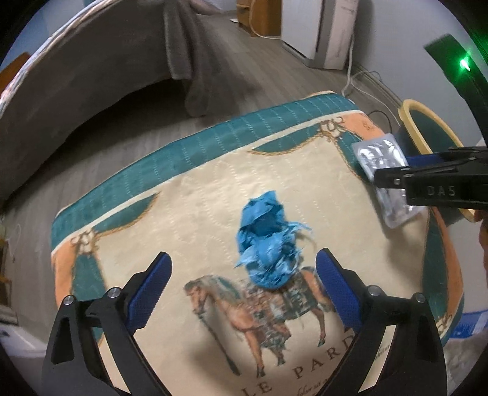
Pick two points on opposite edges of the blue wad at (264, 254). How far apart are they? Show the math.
Physical span ≈ 6.5 cm
Edge pixels: (255, 283), (281, 204)
Apparent span = sqrt((281 - 255)^2 + (283 - 204)^2) = 83 px
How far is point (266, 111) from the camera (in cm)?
21.1
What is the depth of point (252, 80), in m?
0.665
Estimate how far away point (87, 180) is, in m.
0.491
